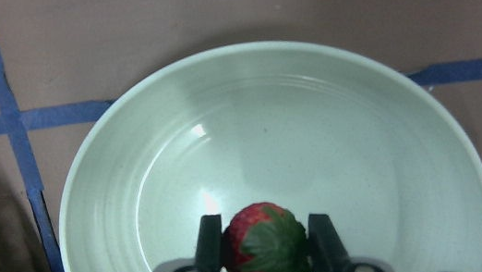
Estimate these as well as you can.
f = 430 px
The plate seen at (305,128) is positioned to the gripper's right.
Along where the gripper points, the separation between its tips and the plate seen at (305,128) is 0.05 metres.
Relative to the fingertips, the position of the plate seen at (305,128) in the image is higher.
